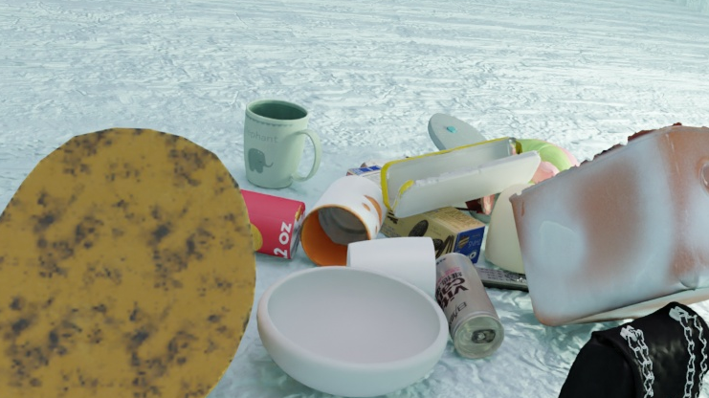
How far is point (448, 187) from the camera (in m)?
1.148
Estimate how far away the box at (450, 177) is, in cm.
108.5
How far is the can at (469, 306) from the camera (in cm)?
94.1
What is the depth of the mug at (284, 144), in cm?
117.3
